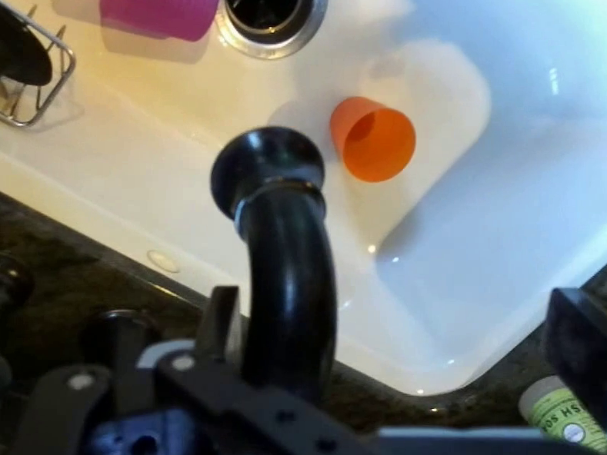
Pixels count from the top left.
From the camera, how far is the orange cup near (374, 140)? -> 56.0 centimeters
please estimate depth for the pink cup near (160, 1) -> 46.3 centimeters
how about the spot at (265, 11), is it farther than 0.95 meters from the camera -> No
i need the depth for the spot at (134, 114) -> 53.0 centimeters
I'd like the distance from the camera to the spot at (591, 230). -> 55.1 centimeters
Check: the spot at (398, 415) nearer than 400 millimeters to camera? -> No
